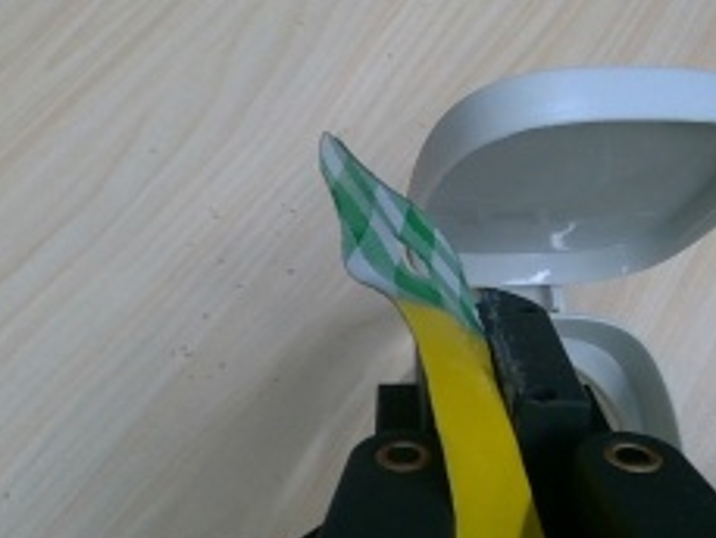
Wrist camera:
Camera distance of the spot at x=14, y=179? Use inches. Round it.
Its depth is about 12 in.
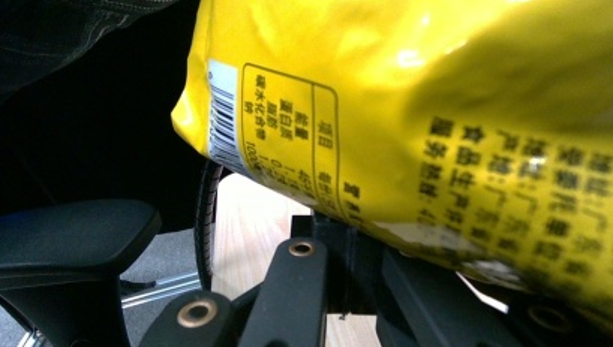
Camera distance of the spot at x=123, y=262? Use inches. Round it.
Its depth is about 10 in.
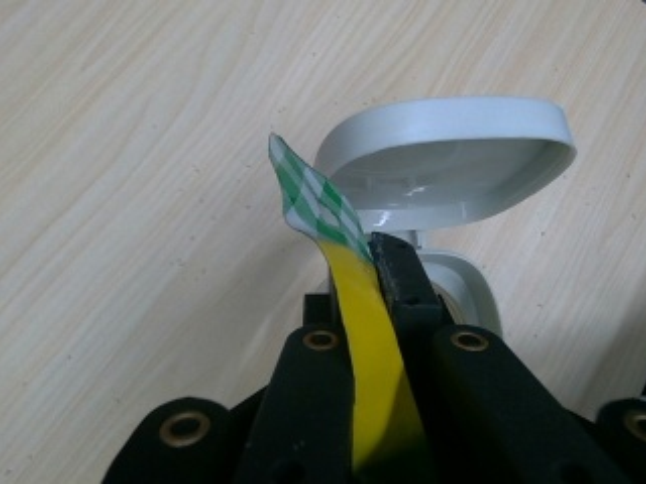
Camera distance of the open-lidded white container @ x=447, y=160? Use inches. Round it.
Its depth is about 5 in.
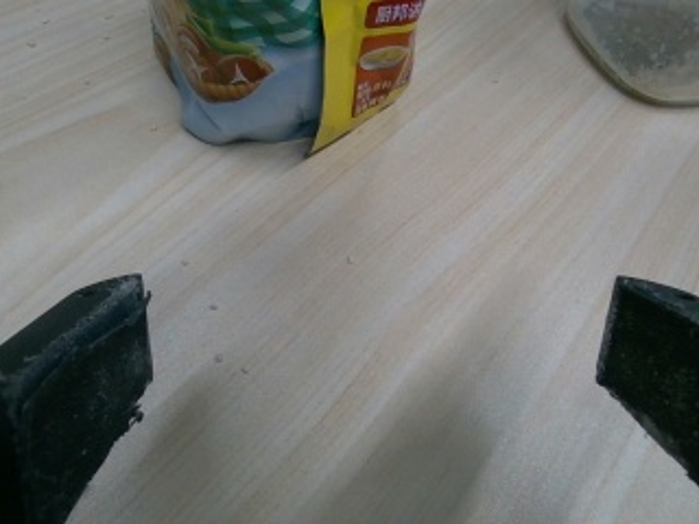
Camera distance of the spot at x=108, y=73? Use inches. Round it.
Its depth is about 6 in.
